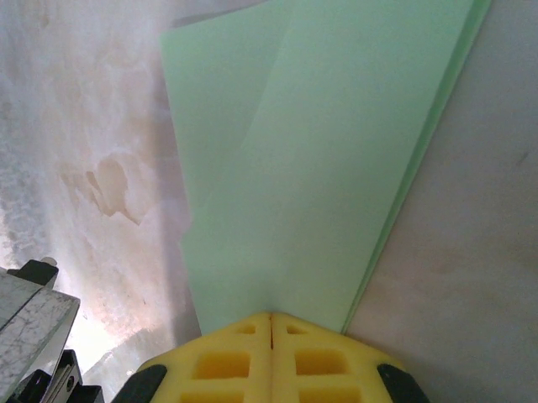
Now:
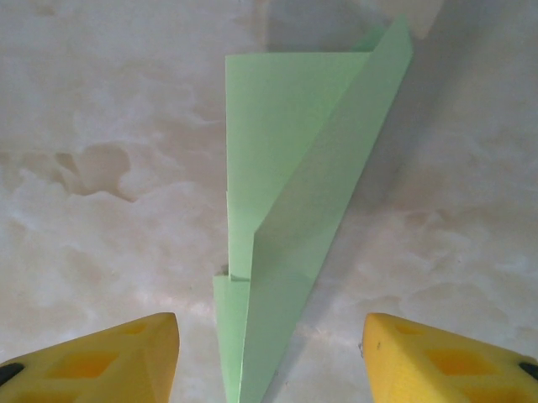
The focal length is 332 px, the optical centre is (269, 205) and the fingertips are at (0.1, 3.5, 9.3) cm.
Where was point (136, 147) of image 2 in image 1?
[126, 158]
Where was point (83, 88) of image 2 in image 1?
[82, 97]
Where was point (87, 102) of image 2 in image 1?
[87, 113]
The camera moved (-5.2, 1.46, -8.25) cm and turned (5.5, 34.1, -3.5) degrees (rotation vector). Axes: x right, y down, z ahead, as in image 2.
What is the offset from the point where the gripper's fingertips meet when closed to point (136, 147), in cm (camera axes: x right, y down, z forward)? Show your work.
Same point in image 1: (126, 158)
Lens distortion: small
With the camera's turn undone = (126, 158) rotated by (-5.5, -34.1, 3.5) degrees = (-237, 147)
Parallax in x = -237 - 136 = -373 px
Pixels from centre = -237 - 269 = -506 px
Depth = (focal length * move right - pixels from centre * move ahead) / parallax = (332 * (-5.2) - (-506) * (-8.25)) / (-373) = (-1726.4 - 4174.5) / (-373) = -5900.9 / (-373) = 15.8 cm
Right of the camera = (x - centre x) * depth / focal length = (136 - 269) * 15.8 / 332 = -6.3 cm
Down from the camera = (y - centre y) * depth / focal length = (147 - 205) * 15.8 / 332 = -2.8 cm
From the fingertips = (right, down, depth) - fingertips = (-6.3, -2.8, 15.8) - (0.1, 3.5, 9.3) = (-6.4, -6.3, 6.5) cm
Would closing now pinch that exact spot? no
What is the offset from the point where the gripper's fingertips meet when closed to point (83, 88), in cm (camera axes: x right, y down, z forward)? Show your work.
Same point in image 1: (82, 97)
Lens distortion: small
With the camera's turn undone = (82, 97) rotated by (-5.5, -34.1, 3.5) degrees = (-351, 23)
Parallax in x = -351 - 83 = -434 px
Pixels from centre = -351 - 269 = -620 px
Depth = (focal length * move right - pixels from centre * move ahead) / parallax = (332 * (-5.2) - (-620) * (-8.25)) / (-434) = (-1726.4 - 5115) / (-434) = -6841.4 / (-434) = 15.8 cm
Right of the camera ≈ -9.0 cm
Down from the camera ≈ -5.6 cm
From the fingertips = (right, down, depth) - fingertips = (-9.0, -5.6, 15.8) - (0.1, 3.5, 9.3) = (-9.1, -9.1, 6.5) cm
Would closing now pinch that exact spot? no
